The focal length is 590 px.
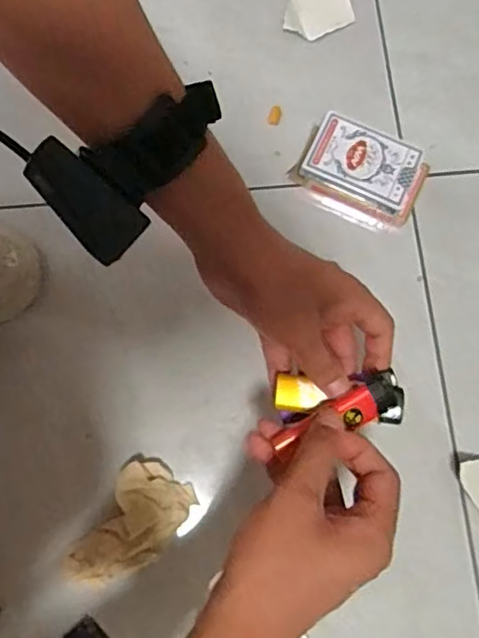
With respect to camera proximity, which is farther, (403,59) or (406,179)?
(403,59)

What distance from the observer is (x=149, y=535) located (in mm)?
462

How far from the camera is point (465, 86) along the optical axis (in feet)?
1.75

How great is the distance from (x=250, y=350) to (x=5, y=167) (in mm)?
262

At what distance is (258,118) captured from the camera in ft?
1.72

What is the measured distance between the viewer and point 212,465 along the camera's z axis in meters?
0.49

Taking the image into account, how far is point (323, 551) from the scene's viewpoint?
1.040ft

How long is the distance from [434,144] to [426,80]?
67mm

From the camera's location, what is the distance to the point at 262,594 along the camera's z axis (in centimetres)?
30.7

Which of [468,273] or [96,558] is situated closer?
[96,558]

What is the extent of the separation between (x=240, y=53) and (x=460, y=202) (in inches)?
9.48

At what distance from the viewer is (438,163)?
518 millimetres

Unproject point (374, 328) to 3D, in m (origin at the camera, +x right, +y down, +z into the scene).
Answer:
(0.087, 0.004, 0.391)

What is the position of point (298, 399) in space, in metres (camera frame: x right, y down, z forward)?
(0.038, 0.050, 0.399)

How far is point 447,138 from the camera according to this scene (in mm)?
521

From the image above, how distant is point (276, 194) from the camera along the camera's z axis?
0.52m

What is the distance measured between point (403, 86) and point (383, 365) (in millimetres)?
280

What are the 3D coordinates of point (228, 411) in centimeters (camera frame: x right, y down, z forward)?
(-1.0, 7.2, 49.4)

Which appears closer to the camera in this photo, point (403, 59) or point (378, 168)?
point (378, 168)

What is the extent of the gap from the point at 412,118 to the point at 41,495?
1.473 ft

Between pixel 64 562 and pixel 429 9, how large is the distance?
0.58 meters
